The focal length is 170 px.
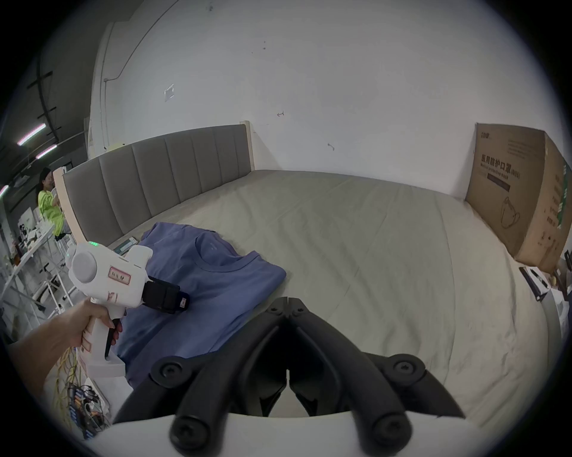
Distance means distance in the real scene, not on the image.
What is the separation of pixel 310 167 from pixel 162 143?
2.850 ft

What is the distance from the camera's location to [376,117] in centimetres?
72.3

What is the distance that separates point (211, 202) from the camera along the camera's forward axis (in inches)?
26.78

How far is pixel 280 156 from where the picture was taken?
1.114 m

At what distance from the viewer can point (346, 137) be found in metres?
0.860

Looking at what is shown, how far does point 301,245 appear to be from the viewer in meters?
0.387

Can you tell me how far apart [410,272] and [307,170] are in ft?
3.079

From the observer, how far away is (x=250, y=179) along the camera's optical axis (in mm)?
966

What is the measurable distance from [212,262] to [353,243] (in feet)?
1.067

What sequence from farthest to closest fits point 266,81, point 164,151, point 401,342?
point 266,81, point 164,151, point 401,342

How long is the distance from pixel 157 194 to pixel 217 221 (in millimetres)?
397

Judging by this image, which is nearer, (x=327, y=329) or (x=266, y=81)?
(x=327, y=329)

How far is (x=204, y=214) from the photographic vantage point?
57.0 centimetres

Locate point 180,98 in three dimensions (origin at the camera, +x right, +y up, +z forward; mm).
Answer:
(-1086, 1342, 1181)

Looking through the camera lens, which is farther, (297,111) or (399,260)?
(297,111)

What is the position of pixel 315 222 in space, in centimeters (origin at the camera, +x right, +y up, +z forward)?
(8.5, 1.7, 47.2)

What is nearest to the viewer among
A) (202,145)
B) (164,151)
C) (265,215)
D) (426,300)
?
(426,300)

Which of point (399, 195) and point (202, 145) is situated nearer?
point (399, 195)

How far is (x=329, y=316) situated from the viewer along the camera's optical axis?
23.1 cm

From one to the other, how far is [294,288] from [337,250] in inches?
5.51

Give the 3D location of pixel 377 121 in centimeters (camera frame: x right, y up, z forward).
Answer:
(51.1, 59.7, 73.3)

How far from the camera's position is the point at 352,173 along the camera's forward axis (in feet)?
3.130

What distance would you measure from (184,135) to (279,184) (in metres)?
0.552
